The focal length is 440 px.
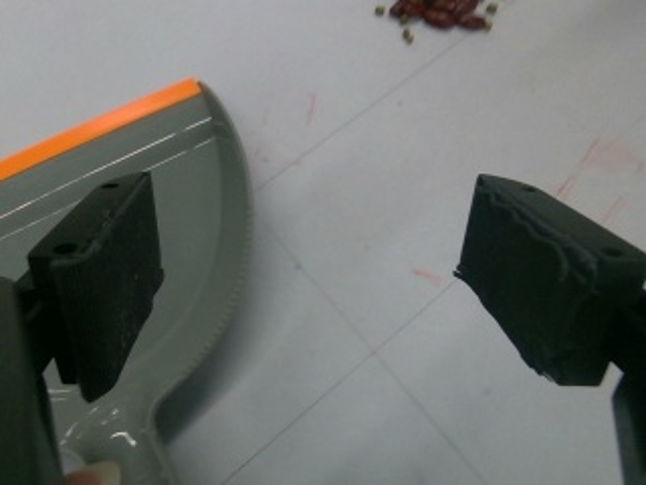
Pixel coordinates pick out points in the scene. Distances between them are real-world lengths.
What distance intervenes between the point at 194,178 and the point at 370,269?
0.09m

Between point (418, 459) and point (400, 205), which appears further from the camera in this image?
point (400, 205)

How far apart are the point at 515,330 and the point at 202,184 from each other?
15.8 cm

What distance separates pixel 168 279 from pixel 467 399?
136 millimetres

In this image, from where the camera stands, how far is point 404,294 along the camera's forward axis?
0.639ft

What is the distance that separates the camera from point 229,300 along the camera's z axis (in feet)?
0.61

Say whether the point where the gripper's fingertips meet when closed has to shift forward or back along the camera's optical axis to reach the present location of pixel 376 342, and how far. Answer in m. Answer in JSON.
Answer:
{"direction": "forward", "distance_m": 0.080}

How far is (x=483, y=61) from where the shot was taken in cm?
23.7

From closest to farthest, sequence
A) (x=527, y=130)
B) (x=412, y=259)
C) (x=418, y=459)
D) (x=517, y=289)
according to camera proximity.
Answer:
(x=517, y=289) → (x=418, y=459) → (x=412, y=259) → (x=527, y=130)

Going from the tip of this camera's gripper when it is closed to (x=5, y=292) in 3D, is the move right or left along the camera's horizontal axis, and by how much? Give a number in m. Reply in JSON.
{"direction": "left", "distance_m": 0.047}

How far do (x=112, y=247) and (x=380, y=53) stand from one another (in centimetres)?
20.1

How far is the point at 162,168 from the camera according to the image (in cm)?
21.0

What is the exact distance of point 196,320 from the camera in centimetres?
18.6

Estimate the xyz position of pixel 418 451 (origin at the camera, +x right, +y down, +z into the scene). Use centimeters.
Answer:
(3.7, 8.2, 17.4)

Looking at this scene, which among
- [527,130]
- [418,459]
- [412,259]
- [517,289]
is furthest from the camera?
[527,130]

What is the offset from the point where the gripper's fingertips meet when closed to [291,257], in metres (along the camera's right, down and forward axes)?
(-0.010, 0.011, 0.091)

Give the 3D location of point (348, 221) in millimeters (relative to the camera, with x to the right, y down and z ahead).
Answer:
(11, -10, 205)

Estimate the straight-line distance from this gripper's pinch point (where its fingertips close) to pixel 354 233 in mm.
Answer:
97

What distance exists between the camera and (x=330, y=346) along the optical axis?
186 millimetres

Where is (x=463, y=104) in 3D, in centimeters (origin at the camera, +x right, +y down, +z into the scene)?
(7.0, -7.0, 22.8)

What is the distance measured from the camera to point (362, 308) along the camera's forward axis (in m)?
0.19

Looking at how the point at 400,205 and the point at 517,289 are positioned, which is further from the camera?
the point at 400,205

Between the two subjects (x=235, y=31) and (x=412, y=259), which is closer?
(x=412, y=259)

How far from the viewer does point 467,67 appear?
235 millimetres

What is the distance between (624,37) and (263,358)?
0.25m

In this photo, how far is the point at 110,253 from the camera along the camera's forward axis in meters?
0.08

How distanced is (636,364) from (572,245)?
0.02 metres
